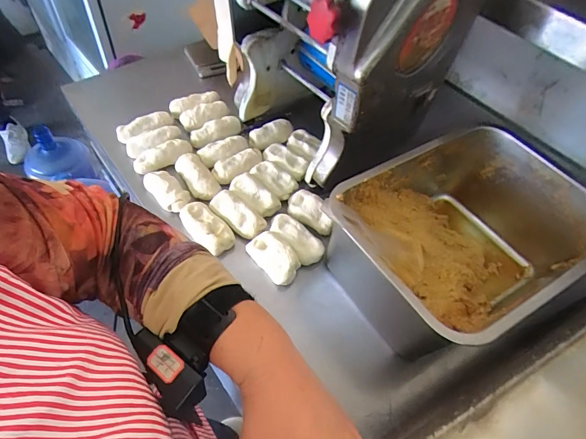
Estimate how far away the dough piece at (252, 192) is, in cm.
65.6
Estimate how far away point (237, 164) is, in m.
0.679
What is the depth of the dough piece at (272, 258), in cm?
59.7
